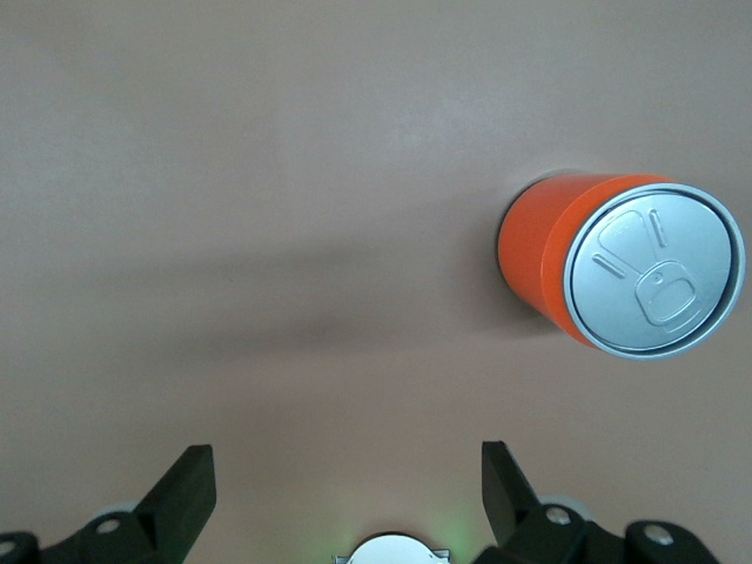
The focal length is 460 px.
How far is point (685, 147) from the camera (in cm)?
57.4
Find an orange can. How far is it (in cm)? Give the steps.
Location: (628, 259)
Edges: (621, 175), (621, 355)
Size in the image = 355 - 175 = 180 px
Actual size ~ 16.7 cm
Distance from the camera = focal length * actual size / size in the image = 460 * 16.7 / 180 = 42.7 cm
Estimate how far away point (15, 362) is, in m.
0.64
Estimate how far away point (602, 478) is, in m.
0.69
